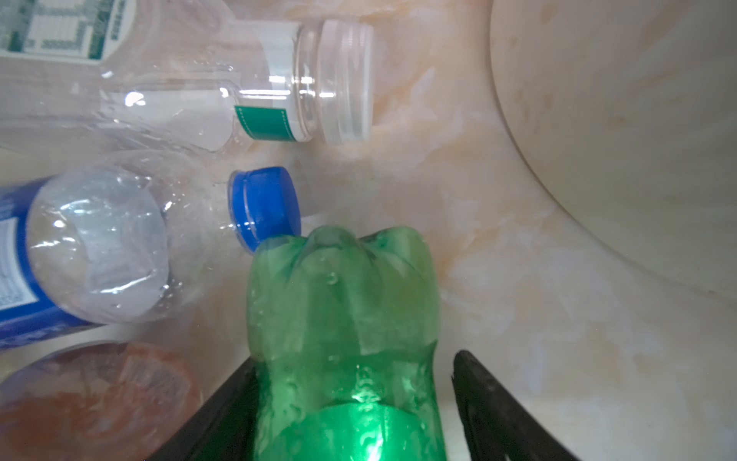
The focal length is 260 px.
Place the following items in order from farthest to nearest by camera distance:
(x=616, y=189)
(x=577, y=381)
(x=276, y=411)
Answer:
1. (x=577, y=381)
2. (x=616, y=189)
3. (x=276, y=411)

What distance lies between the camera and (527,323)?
0.113 metres

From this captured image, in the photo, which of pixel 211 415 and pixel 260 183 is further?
pixel 260 183

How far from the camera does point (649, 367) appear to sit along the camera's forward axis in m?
0.107

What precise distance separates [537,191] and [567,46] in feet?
0.188

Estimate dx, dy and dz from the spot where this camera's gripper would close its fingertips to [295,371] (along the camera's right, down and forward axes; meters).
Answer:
(-0.014, -0.015, -0.030)

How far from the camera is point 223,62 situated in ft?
0.284

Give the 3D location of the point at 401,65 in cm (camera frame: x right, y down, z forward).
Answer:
(2.3, -7.3, 13.2)

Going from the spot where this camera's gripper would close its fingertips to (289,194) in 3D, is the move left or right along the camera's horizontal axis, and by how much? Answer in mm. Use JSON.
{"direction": "left", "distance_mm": 24}

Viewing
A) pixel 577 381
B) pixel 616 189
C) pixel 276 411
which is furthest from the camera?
pixel 577 381

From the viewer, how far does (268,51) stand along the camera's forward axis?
8.8 centimetres

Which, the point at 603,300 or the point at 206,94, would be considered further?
the point at 603,300

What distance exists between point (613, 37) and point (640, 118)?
21 millimetres

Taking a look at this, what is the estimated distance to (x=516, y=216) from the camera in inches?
4.68

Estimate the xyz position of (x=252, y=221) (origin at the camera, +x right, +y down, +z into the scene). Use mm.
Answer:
(-37, 1, 90)

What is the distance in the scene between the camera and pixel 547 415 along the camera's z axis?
0.108 metres

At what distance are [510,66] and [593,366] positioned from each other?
125mm

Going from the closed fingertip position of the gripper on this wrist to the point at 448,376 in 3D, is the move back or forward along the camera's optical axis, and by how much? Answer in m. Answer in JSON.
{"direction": "forward", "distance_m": 0.018}

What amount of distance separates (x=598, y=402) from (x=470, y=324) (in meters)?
0.058

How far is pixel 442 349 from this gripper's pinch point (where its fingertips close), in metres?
0.044

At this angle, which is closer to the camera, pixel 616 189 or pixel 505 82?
pixel 616 189

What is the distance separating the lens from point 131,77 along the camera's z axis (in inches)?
3.23

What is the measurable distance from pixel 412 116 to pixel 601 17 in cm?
7.1

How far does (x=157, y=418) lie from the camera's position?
8.1 cm

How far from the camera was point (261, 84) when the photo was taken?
88 mm

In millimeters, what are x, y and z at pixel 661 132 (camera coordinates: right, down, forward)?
(78, -20, 66)

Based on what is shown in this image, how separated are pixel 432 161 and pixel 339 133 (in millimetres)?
51
